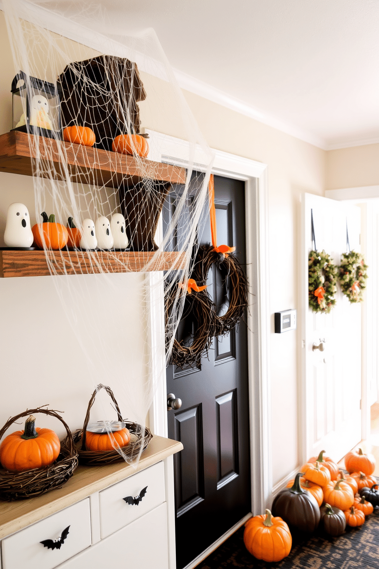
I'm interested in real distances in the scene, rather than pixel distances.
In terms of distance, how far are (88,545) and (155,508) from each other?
0.27 meters

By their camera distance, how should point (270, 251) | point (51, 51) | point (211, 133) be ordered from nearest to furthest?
1. point (51, 51)
2. point (211, 133)
3. point (270, 251)

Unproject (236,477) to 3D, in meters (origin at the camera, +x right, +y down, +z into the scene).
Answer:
(0.27, 1.11, 2.53)

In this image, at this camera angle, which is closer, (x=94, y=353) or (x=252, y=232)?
(x=94, y=353)

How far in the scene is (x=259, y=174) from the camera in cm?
256

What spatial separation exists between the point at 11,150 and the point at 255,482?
7.63 ft

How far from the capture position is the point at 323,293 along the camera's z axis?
3029 mm

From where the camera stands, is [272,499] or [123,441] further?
[272,499]

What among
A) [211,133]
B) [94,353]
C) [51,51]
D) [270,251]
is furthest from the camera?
[270,251]

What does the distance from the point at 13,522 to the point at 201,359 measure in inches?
52.4

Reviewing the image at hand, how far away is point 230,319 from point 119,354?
811mm

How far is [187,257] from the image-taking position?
1416 millimetres

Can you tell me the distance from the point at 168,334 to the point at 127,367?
1.07 ft

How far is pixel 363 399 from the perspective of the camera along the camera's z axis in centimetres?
378

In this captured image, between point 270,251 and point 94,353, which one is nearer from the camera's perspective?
point 94,353

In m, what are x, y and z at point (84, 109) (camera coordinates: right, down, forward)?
(-0.34, -0.57, 1.42)

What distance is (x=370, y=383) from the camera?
4.08 m

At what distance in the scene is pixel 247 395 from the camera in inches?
104

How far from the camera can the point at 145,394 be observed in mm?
1677

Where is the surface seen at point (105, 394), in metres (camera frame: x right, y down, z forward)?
(-0.31, 0.41, 1.63)

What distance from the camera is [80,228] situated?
43.8 inches

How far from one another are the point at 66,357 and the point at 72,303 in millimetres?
190

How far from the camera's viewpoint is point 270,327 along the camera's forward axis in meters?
2.73
